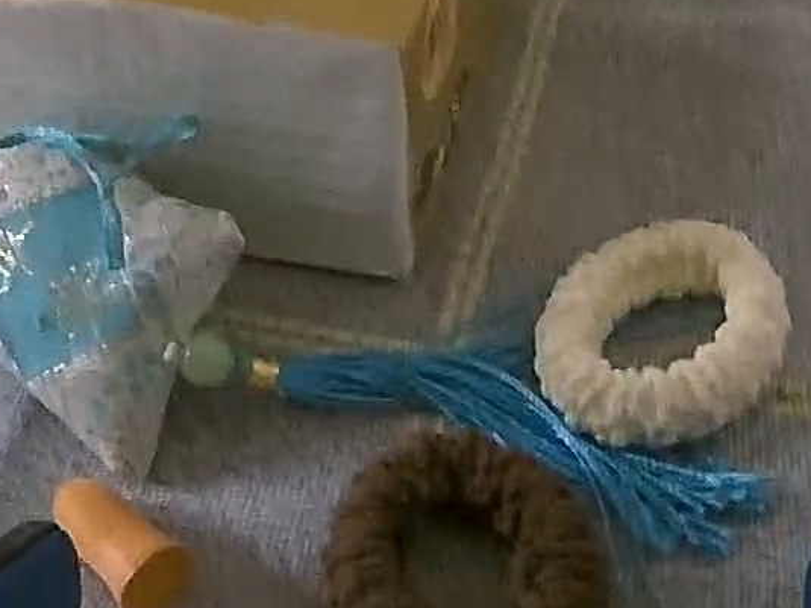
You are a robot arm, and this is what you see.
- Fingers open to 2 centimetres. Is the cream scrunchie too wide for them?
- yes
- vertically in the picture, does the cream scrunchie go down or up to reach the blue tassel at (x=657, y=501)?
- down
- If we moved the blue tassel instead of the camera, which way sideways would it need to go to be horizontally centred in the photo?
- left
